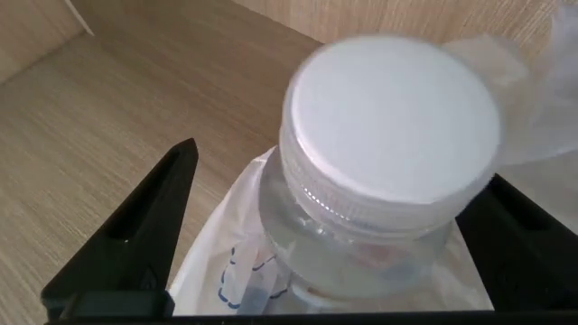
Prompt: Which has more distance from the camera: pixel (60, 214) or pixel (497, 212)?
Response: Pixel (60, 214)

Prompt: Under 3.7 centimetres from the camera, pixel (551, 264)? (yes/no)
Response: No

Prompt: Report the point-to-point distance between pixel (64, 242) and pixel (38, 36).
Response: About 24.4 centimetres

